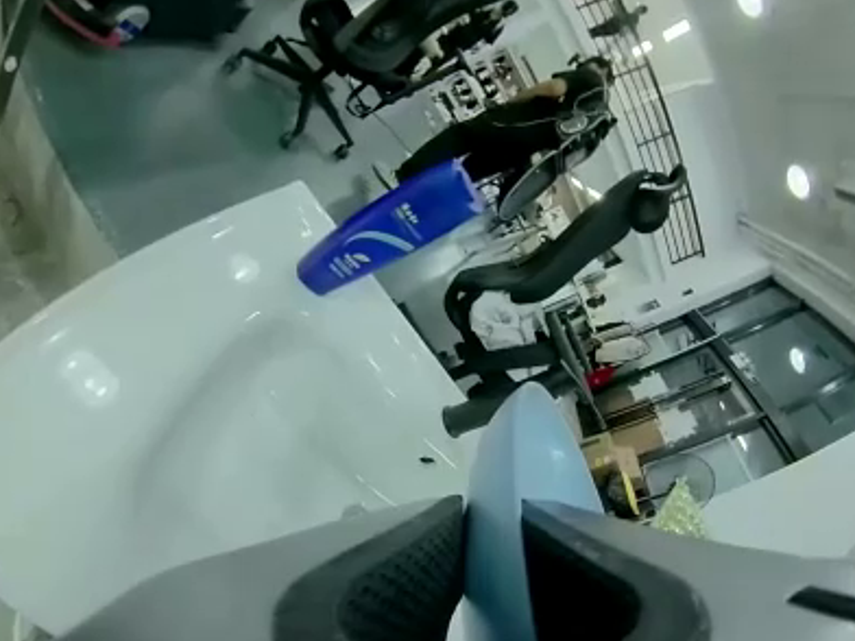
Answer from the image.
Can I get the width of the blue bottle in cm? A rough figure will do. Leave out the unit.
5

